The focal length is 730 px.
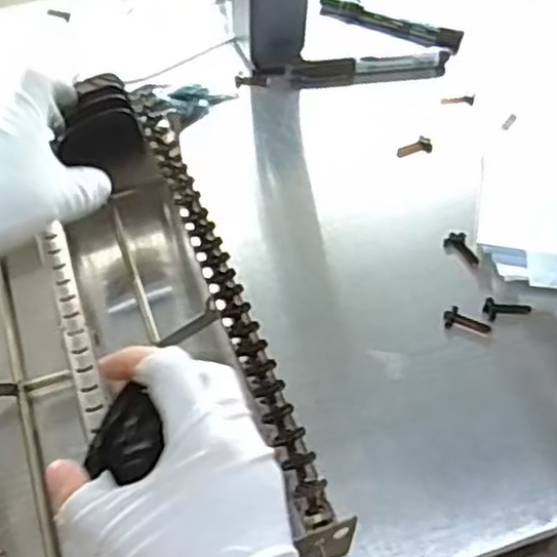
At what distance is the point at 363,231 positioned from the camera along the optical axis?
70.3 cm

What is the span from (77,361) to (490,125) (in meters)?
0.38

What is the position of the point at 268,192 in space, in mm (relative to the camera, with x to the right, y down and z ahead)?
(-11, -87, 738)

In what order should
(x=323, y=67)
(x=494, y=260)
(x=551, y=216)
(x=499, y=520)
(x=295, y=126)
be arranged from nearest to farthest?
(x=499, y=520), (x=494, y=260), (x=551, y=216), (x=323, y=67), (x=295, y=126)

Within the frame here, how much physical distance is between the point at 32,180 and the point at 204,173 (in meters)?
0.42

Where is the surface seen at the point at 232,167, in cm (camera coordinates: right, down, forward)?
(-4.8, -11.4, 75.3)

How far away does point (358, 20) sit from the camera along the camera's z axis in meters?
0.69

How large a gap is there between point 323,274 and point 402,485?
340mm

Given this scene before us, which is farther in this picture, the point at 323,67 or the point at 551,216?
the point at 323,67

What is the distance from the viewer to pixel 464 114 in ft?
1.99

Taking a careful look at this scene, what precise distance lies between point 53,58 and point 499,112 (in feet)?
1.35

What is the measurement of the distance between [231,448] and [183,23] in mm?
531

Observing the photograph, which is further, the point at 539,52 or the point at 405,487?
the point at 539,52

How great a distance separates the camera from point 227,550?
28.3 cm

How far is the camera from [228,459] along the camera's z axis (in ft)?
0.98

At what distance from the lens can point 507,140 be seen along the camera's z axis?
57.9 cm

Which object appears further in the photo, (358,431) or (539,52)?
(539,52)

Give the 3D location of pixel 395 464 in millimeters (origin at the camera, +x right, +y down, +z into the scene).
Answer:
(67, 108, 430)

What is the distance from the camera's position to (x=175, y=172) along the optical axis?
0.45m

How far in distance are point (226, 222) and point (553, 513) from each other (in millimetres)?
447

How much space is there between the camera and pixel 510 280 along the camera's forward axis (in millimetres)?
495

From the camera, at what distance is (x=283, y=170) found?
2.393 feet

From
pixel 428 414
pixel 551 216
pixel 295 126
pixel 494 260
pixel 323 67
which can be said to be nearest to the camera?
pixel 428 414
